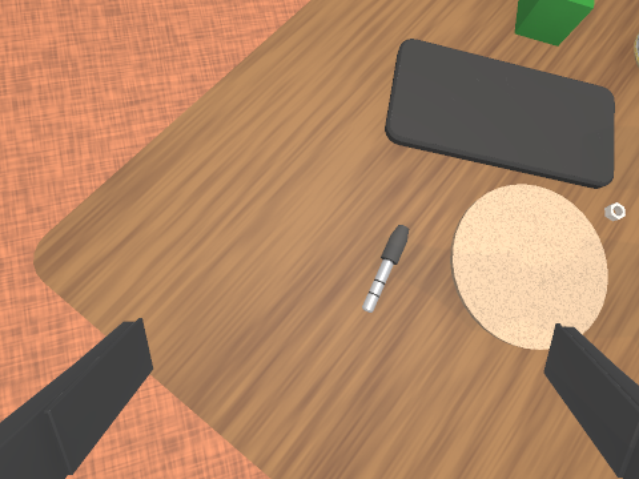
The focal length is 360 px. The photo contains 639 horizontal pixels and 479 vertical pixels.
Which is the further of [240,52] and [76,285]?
[240,52]

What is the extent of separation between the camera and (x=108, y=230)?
7.88 inches

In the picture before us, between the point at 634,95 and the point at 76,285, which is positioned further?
the point at 634,95

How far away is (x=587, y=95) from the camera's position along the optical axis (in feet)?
0.71

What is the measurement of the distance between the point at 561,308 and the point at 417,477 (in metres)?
0.12

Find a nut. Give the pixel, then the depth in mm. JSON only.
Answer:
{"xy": [617, 209], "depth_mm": 209}

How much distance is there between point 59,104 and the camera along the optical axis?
214 mm

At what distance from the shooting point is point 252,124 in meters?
0.21

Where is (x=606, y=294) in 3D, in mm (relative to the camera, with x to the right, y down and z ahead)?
(174, 33, 200)

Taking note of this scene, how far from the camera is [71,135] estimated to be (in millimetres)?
210

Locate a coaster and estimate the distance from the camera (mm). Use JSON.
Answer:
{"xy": [527, 265], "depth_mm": 198}

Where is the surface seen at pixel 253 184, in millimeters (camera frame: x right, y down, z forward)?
(-36, -31, 207)

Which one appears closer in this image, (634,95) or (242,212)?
(242,212)

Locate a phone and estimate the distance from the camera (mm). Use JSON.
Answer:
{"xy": [501, 115], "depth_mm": 212}

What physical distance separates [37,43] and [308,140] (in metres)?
0.16

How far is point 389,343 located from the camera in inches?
7.55

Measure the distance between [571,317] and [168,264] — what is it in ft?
0.74

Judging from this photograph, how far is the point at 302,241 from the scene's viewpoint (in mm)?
202

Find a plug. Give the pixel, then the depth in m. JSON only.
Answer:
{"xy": [386, 265], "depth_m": 0.192}

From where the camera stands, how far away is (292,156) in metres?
0.21

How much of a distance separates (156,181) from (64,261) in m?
0.06
